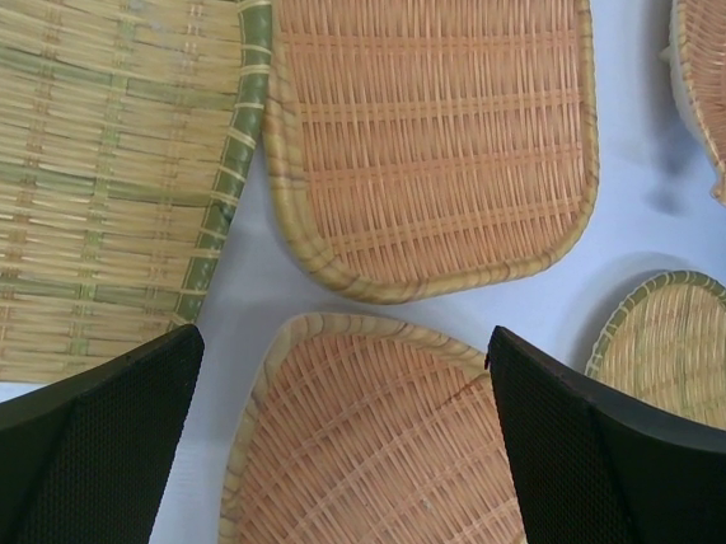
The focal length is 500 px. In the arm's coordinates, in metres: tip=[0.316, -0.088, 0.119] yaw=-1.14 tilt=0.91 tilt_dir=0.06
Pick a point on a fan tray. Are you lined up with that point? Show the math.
Fan tray: pixel (375, 478)
Going straight down, the gripper lands at: (299, 317)
Error right in the image ≈ 0.063 m
Error up in the image ≈ -0.100 m
Image right, in the arm's axes = (cos(yaw), sin(yaw)) = (cos(-1.14), sin(-1.14)) = (0.418, -0.909)
Image up, in the arm's axes = (-sin(yaw), cos(yaw)) = (0.909, 0.418)
Move = error right × image right + error up × image up = 0.063 × (0.418, -0.909) + (-0.100) × (0.909, 0.418) = (-0.065, -0.099) m
New position = tip + move = (0.316, -0.088) + (-0.065, -0.099) = (0.251, -0.187) m
Distance to move = √((-0.065)² + (-0.099)²) = 0.118 m
Lined up (within 0.02 m)? 0.118 ≥ 0.02, so no
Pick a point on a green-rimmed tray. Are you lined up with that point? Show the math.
Green-rimmed tray: pixel (83, 160)
Going straight down, the gripper lands at: (299, 317)
Error right in the image ≈ -0.075 m
Error up in the image ≈ 0.062 m
Image right, in the arm's axes = (cos(yaw), sin(yaw)) = (cos(-1.14), sin(-1.14)) = (0.418, -0.909)
Image up, in the arm's axes = (-sin(yaw), cos(yaw)) = (0.909, 0.418)
Move = error right × image right + error up × image up = -0.075 × (0.418, -0.909) + 0.062 × (0.909, 0.418) = (0.025, 0.094) m
New position = tip + move = (0.316, -0.088) + (0.025, 0.094) = (0.341, 0.006) m
Distance to move = √(0.025² + 0.094²) = 0.097 m
Lined up (within 0.02 m)? 0.097 ≥ 0.02, so no
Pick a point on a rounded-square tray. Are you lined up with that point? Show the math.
Rounded-square tray: pixel (432, 135)
Going straight down, the gripper lands at: (299, 317)
Error right in the image ≈ 0.088 m
Error up in the image ≈ 0.087 m
Image right, in the arm's axes = (cos(yaw), sin(yaw)) = (cos(-1.14), sin(-1.14)) = (0.418, -0.909)
Image up, in the arm's axes = (-sin(yaw), cos(yaw)) = (0.909, 0.418)
Move = error right × image right + error up × image up = 0.088 × (0.418, -0.909) + 0.087 × (0.909, 0.418) = (0.116, -0.044) m
New position = tip + move = (0.316, -0.088) + (0.116, -0.044) = (0.432, -0.132) m
Distance to move = √(0.116² + (-0.044)²) = 0.124 m
Lined up (within 0.02 m)? 0.124 ≥ 0.02, so no
